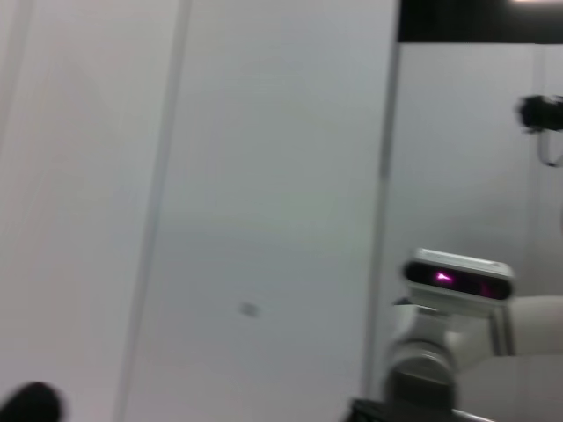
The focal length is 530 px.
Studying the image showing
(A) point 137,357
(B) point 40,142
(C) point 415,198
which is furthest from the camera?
(C) point 415,198

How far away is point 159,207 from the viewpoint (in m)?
0.88

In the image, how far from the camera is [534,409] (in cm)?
121.2

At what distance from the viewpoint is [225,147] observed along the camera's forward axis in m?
0.89

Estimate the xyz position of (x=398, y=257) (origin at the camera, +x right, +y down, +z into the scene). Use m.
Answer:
(0.301, 0.108, 1.321)

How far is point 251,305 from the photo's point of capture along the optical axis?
0.85 metres

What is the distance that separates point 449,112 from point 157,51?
2.706ft

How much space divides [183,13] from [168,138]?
0.22 m

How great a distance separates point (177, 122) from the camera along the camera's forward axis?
2.963ft

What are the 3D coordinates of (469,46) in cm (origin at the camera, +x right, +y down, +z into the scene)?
(51.2, -44.4, 143.2)

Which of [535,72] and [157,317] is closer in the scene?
[157,317]

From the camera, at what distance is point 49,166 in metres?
0.68

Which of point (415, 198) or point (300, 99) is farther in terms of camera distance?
point (415, 198)

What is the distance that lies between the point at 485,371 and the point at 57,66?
3.580ft

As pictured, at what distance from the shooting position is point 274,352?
834 mm

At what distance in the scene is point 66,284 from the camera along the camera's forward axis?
0.72 meters

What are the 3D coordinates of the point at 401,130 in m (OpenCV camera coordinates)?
(0.327, -0.216, 1.397)

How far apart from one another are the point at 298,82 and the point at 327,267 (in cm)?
31.3

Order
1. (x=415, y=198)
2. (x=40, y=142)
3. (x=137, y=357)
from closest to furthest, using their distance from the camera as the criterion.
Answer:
1. (x=40, y=142)
2. (x=137, y=357)
3. (x=415, y=198)

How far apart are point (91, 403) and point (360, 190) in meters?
0.51

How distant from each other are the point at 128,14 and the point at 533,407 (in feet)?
3.79

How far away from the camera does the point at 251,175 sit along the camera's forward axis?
2.883 feet

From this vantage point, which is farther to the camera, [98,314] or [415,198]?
[415,198]
